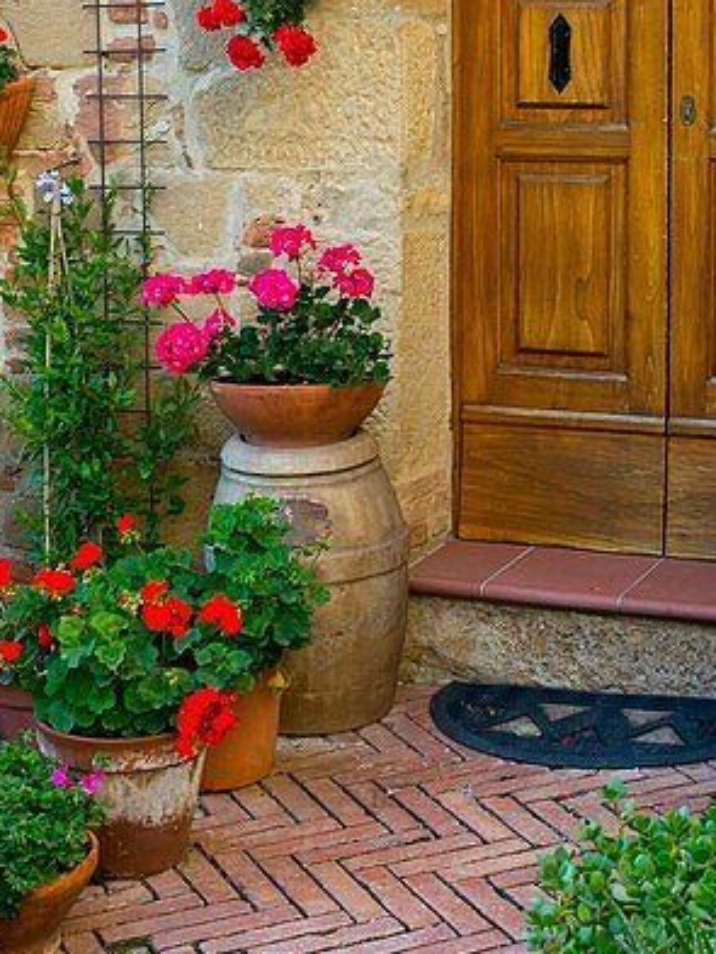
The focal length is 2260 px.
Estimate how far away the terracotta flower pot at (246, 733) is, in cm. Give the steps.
Opposite edges: (278, 676), (205, 793)
Actual span ~ 32.0 cm
Span in the image = sqrt((278 - 205)**2 + (793 - 676)**2) = 138 px
Distance = focal length * actual span / span in the image = 2260 * 32.0 / 138 = 524.1 cm
